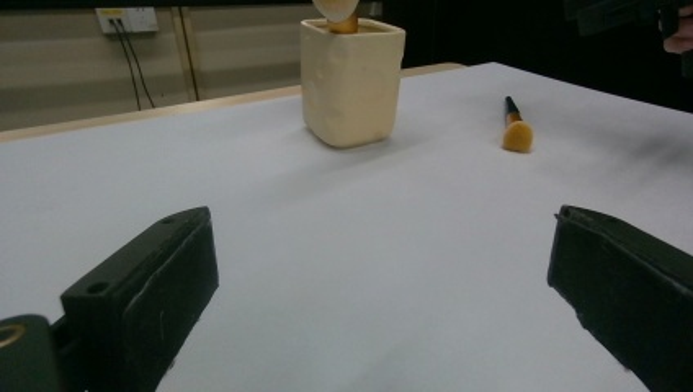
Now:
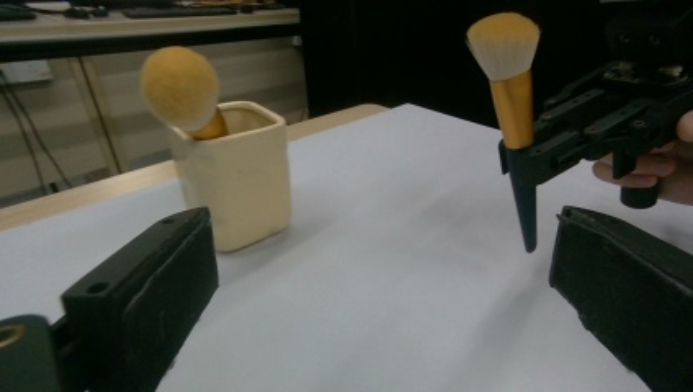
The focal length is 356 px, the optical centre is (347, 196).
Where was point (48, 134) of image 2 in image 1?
[151, 82]
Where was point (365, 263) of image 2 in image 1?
[460, 169]
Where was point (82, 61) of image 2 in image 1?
[183, 16]
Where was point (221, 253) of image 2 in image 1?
[332, 149]
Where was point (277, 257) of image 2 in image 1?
[380, 156]
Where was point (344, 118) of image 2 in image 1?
[428, 72]
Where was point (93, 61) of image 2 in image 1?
[192, 17]
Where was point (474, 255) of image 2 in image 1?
[565, 176]
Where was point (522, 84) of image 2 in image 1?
moved
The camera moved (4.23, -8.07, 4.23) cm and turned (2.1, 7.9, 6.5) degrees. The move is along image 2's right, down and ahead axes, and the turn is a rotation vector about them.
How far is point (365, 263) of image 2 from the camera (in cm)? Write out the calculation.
Match in image 1: (460, 169)
Lens distortion: small
With the camera's turn undone = (460, 169) rotated by (-2.1, -7.9, -6.5) degrees = (405, 173)
Shift in y = 173 - 263 = -90 px
Pixels from centre = 173 - 196 = -23 px
Depth = (focal length × move down - pixels from centre × move ahead) / shift = (356 × (-8.07) - (-23) × 4.23) / (-90) = (-2872.92 - (-97.29)) / (-90) = -2775.63 / (-90) = 30.8 cm
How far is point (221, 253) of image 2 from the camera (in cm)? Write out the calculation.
Match in image 1: (332, 149)
Lens distortion: small
With the camera's turn undone = (332, 149) rotated by (-2.1, -7.9, -6.5) degrees = (278, 166)
Shift in y = 166 - 253 = -87 px
Pixels from centre = 166 - 196 = -30 px
Depth = (focal length × move down - pixels from centre × move ahead) / shift = (356 × (-8.07) - (-30) × 4.23) / (-87) = (-2872.92 - (-126.9)) / (-87) = -2746.02 / (-87) = 31.6 cm
